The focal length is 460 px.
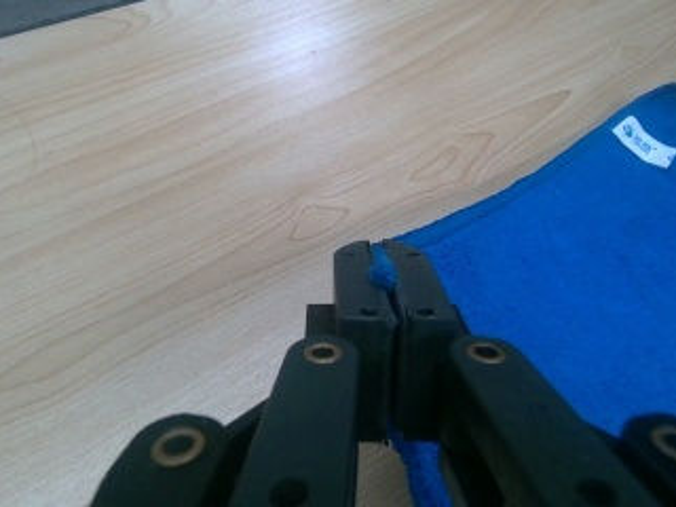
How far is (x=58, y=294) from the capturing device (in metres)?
0.174

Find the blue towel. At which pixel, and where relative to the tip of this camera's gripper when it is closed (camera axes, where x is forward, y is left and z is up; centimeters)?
(620,275), offset (10.0, -12.3, -0.3)

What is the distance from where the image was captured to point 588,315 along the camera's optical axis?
20.1 centimetres

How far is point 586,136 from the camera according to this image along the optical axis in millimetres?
255

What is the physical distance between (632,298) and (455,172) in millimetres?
99

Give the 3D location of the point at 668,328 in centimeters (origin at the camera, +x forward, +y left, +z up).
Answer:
(20.3, -14.5, -3.3)

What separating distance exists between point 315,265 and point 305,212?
0.090ft

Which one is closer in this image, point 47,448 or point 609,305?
point 47,448

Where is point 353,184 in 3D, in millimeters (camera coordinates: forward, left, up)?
(221, -7, 33)

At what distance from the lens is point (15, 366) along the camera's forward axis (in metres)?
0.159

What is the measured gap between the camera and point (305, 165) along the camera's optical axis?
0.730 ft

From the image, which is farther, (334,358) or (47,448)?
(47,448)

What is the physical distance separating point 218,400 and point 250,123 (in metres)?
0.137

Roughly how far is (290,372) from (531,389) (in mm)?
34

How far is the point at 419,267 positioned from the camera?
10.2 cm

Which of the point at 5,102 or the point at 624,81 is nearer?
the point at 5,102

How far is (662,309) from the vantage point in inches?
8.15

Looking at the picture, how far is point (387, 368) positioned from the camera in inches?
3.22
